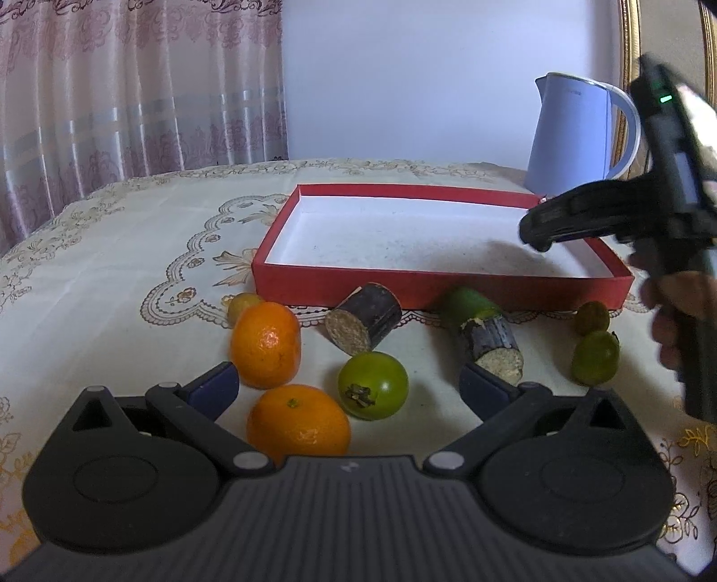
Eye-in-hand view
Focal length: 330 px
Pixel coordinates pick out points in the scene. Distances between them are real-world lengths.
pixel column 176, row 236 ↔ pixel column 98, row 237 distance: 138 millimeters
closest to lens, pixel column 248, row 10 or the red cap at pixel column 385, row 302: not in view
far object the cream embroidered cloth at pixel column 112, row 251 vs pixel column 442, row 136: pixel column 442, row 136
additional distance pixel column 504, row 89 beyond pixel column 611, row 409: 815 millimeters
